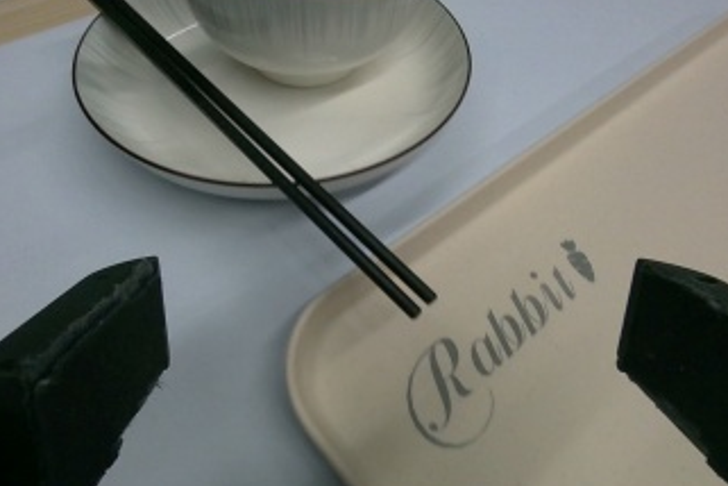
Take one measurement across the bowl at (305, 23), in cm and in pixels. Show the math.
Actual size ≈ 8.6 cm
Opposite edges: (202, 29), (402, 29)
Size in the image = 402 − 202 = 200 px
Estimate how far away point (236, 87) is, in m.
0.248
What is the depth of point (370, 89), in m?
0.250
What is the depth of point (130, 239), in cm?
20.3
